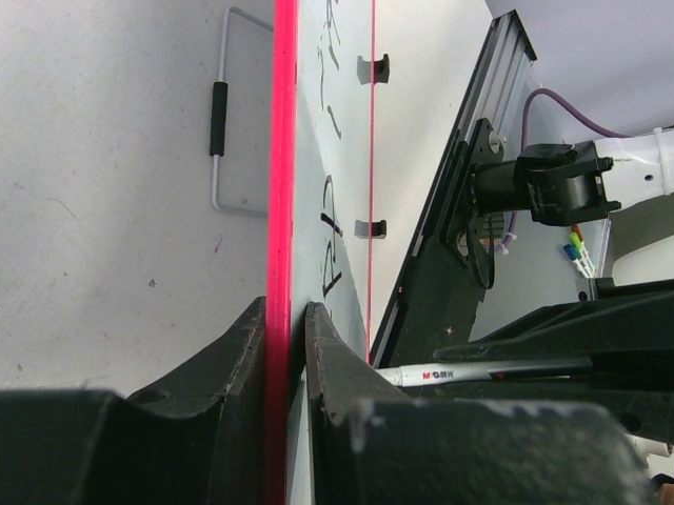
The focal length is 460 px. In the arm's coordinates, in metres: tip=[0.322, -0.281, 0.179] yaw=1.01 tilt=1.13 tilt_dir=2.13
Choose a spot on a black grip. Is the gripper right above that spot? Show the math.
Black grip: at (221, 88)
Where the gripper would land: (107, 297)
Offset right in the image ≈ 0.073 m
Offset up in the image ≈ 0.150 m
Image right, in the arm's axes = (cos(yaw), sin(yaw)) = (cos(1.01), sin(1.01)) = (0.532, 0.847)
Image up, in the arm's axes = (-sin(yaw), cos(yaw)) = (-0.847, 0.532)
Move = offset right · image right + offset up · image up = 0.073 · (0.532, 0.847) + 0.150 · (-0.847, 0.532) = (-0.088, 0.142) m
Target = tip + move = (0.322, -0.281) + (-0.088, 0.142) = (0.234, -0.139) m
Distance to move = √((-0.088)² + 0.142²) = 0.167 m
Lined up (within 0.02 m)? 0.167 ≥ 0.02, so no
